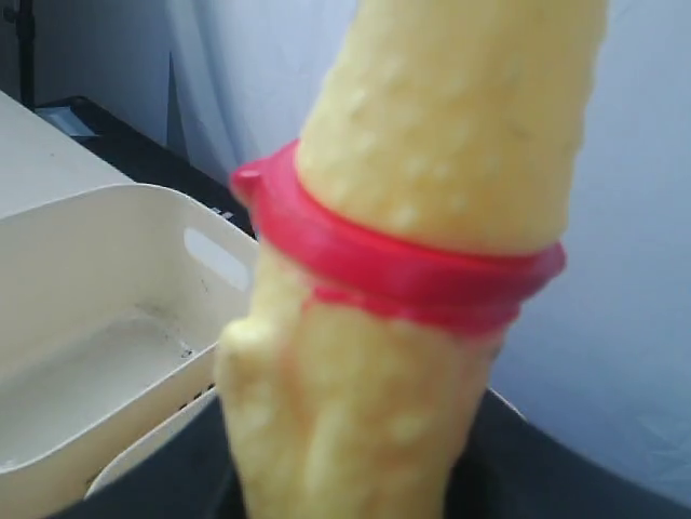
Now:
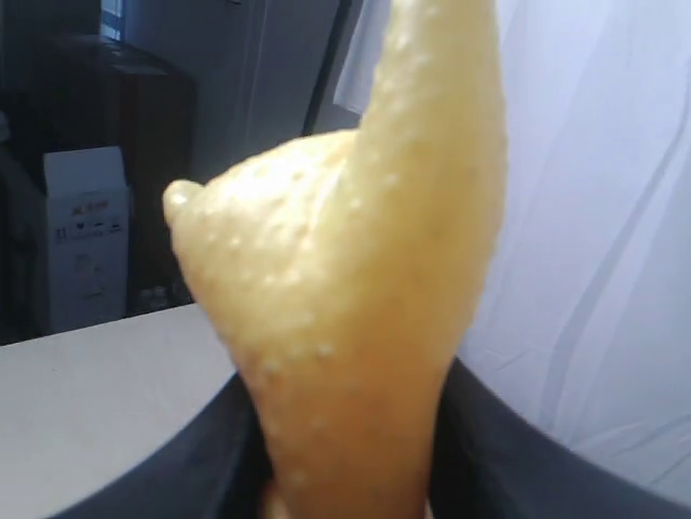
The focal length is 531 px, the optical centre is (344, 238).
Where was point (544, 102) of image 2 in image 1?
out of view
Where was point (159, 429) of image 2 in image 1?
out of view
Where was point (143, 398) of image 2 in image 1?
out of view
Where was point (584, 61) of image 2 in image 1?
out of view
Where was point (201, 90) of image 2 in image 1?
out of view
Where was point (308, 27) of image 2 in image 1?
out of view
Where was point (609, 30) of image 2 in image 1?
out of view
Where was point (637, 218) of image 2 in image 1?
out of view
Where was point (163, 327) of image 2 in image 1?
out of view
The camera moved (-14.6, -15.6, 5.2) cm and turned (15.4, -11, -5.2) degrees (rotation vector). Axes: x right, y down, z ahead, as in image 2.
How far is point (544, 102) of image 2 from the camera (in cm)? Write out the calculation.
In image 1: out of view, so can't triangulate
Depth ≈ 59.5 cm
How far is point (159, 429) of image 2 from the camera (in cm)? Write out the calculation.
In image 1: out of view, so can't triangulate
Depth ≈ 61.7 cm
